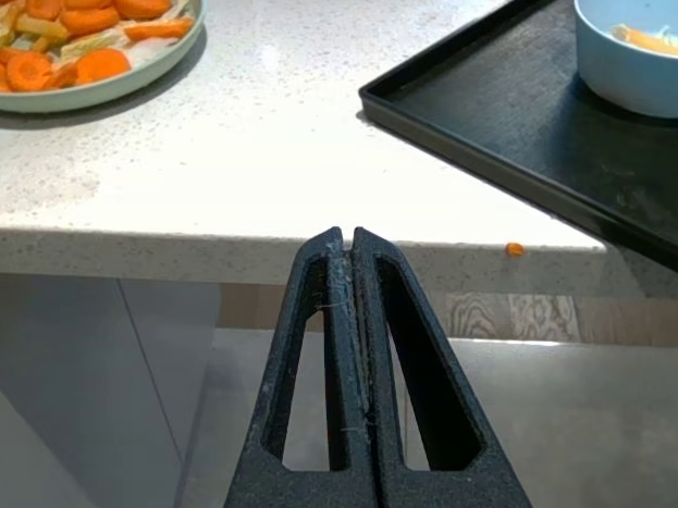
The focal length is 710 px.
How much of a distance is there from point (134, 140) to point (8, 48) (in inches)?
5.01

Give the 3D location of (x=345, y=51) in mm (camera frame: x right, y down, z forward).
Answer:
(4, -143, 512)

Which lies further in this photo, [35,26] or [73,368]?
[73,368]

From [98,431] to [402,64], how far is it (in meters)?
0.48

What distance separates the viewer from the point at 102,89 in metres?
0.44

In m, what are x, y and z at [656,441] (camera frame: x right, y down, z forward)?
(0.517, 0.307, 1.179)

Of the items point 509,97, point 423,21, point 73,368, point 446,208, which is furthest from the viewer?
point 73,368

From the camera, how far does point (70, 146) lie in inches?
17.23

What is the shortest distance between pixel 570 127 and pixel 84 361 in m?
0.48

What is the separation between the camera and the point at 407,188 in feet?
1.34

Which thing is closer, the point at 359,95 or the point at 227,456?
the point at 359,95

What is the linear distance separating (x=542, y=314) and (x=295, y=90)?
1002mm

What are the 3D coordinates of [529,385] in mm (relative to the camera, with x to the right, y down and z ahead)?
(330, 231, 1252)

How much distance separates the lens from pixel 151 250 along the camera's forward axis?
15.25 inches

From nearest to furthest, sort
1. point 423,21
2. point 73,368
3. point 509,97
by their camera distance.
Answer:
point 509,97 < point 423,21 < point 73,368

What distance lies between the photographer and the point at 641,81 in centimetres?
41.1

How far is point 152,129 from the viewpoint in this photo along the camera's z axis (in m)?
0.45

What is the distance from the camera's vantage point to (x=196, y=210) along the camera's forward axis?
1.296 feet

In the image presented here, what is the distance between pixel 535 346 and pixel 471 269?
983mm

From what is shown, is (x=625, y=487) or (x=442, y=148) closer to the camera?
(x=442, y=148)

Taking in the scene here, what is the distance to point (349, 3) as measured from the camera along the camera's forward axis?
562mm

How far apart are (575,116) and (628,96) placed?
0.03 m

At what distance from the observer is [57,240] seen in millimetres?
388
